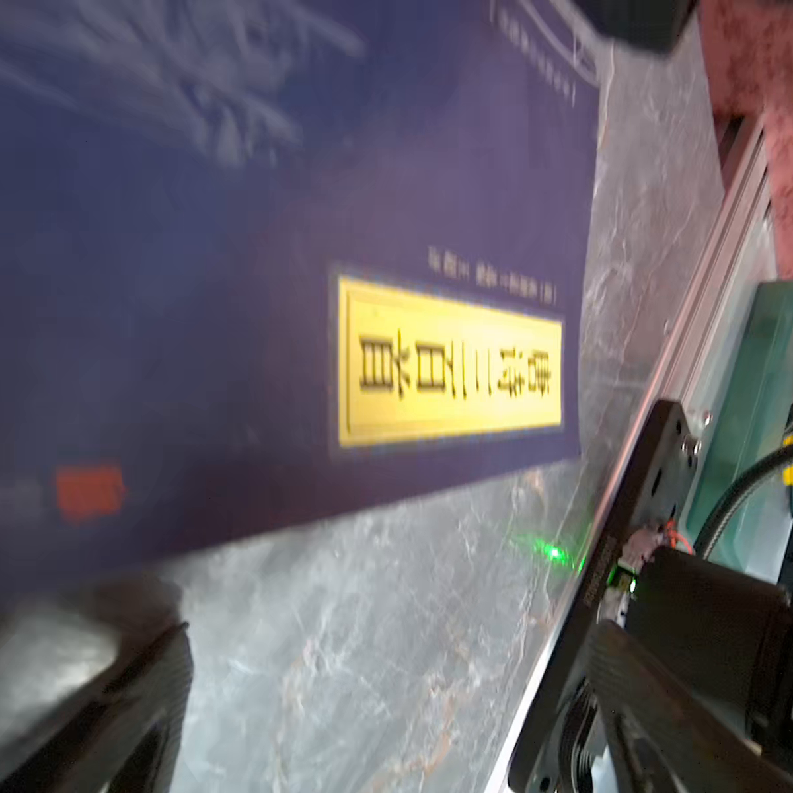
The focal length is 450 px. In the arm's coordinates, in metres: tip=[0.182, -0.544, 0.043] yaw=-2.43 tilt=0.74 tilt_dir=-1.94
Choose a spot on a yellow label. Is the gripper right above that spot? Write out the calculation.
Yellow label: at (446, 367)
Spot straight below the gripper: (313, 587)
Offset right in the image ~ 0.047 m
Offset up in the image ~ 0.052 m
Image right, in the arm's axes = (cos(yaw), sin(yaw)) = (cos(-2.43), sin(-2.43)) = (-0.757, -0.653)
Image up, in the arm's axes = (-sin(yaw), cos(yaw)) = (0.653, -0.757)
Move = offset right * image right + offset up * image up = 0.047 * (-0.757, -0.653) + 0.052 * (0.653, -0.757) = (-0.002, -0.070) m
New position = tip + move = (0.182, -0.544) + (-0.002, -0.070) = (0.180, -0.614) m
Distance to move = sqrt((-0.002)**2 + (-0.070)**2) = 0.070 m
Lined up (within 0.02 m)? 0.070 >= 0.02, so no
